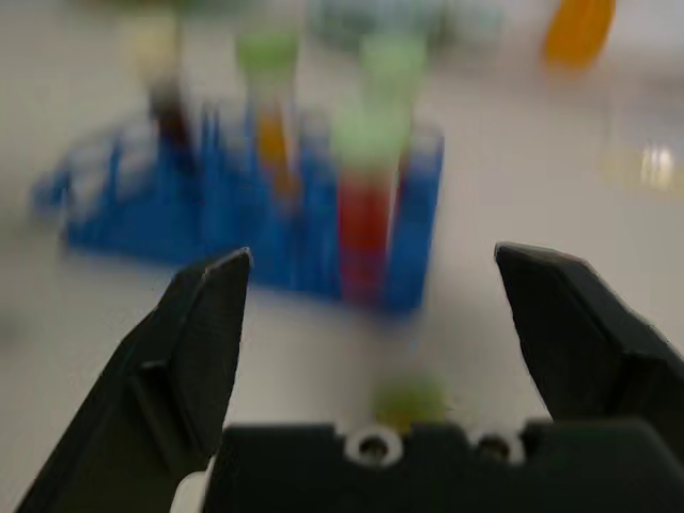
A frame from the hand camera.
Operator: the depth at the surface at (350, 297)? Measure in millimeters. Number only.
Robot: 236
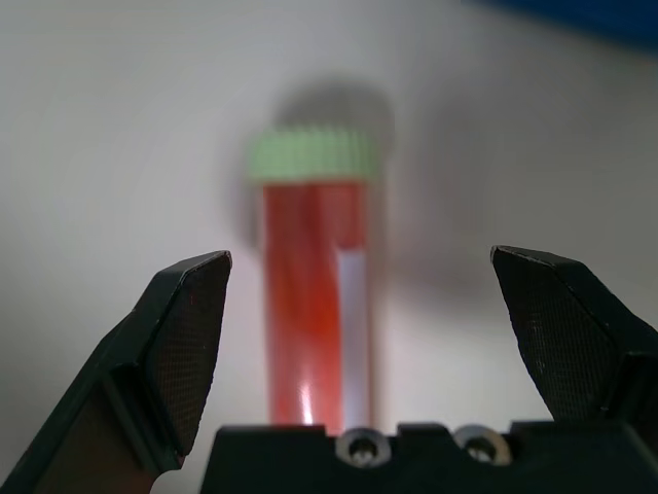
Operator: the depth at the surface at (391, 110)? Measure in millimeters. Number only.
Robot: 118
